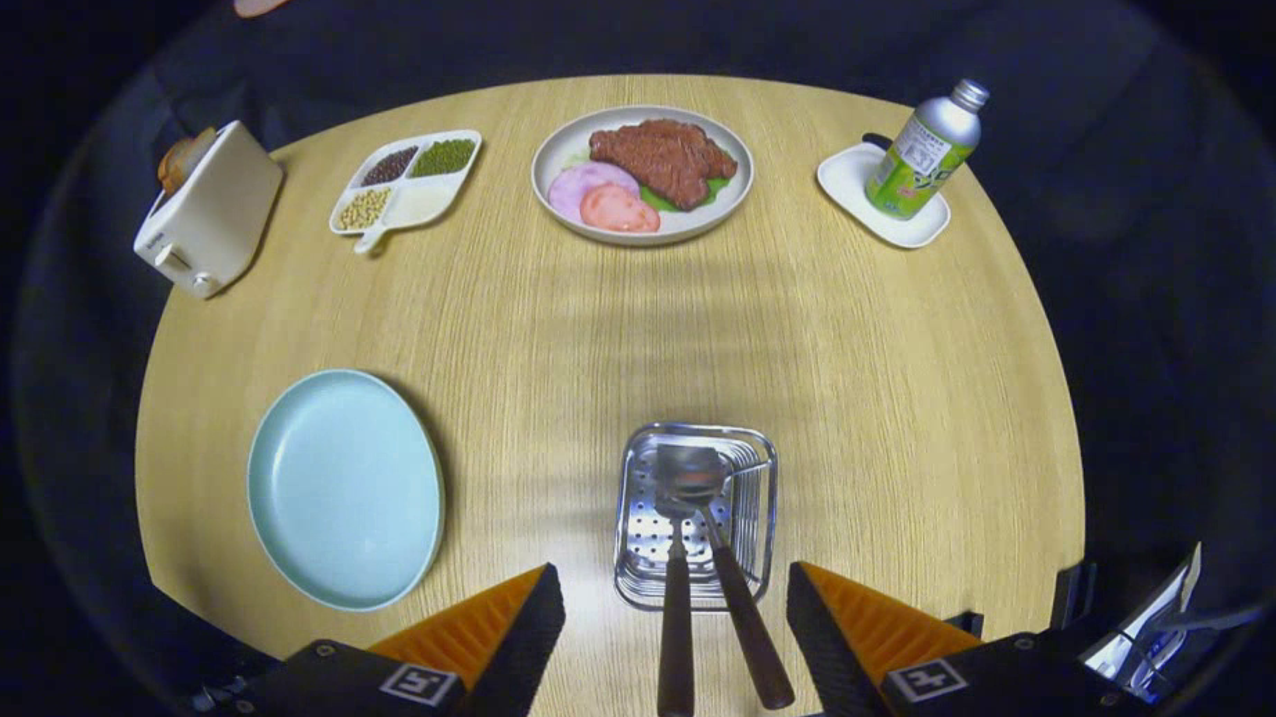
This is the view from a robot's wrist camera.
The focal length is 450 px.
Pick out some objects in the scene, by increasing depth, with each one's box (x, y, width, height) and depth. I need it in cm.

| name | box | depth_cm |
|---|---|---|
| green bottle | [864, 79, 126, 140] | 24.8 |
| light blue plate | [248, 370, 195, 240] | 28.3 |
| tomato slice | [580, 184, 82, 49] | 34.8 |
| brown meat patty | [590, 119, 146, 90] | 34.9 |
| white divided dish | [328, 129, 155, 126] | 35.2 |
| plate of food | [531, 105, 222, 140] | 35.4 |
| white divided dish | [531, 105, 223, 141] | 37.4 |
| white divided dish | [817, 143, 134, 106] | 38.7 |

